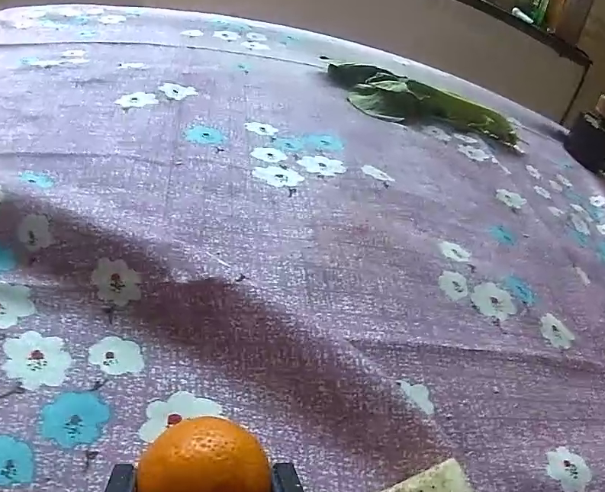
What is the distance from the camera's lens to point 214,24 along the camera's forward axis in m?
0.490

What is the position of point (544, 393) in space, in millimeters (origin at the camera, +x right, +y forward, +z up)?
(115, 190, -59)

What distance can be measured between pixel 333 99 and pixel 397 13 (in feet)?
2.864

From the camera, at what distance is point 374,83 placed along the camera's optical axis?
0.393m

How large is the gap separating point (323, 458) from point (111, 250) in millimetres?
106

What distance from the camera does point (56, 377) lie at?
5.27 inches

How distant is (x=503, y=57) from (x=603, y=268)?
103.2 centimetres

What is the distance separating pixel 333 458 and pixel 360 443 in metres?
0.010

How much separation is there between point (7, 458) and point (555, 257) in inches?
12.68

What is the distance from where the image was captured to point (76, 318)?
0.154 meters

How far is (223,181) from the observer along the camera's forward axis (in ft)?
0.785

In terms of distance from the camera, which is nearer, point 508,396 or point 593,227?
point 508,396

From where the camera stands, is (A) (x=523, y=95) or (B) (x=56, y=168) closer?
(B) (x=56, y=168)

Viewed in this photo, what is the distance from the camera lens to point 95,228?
16.6cm

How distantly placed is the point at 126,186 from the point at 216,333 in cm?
10.5

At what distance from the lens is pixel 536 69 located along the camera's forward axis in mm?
1149

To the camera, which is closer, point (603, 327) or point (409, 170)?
point (603, 327)

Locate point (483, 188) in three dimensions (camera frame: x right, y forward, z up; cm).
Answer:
(13.5, 33.1, 4.8)

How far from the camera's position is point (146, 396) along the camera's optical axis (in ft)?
0.453

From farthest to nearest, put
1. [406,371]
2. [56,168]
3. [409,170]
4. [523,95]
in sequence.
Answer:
[523,95] → [409,170] → [56,168] → [406,371]

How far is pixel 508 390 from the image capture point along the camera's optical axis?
0.600 feet

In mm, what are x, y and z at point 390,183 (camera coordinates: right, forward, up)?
(55, 286, 40)

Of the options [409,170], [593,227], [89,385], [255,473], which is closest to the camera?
[255,473]
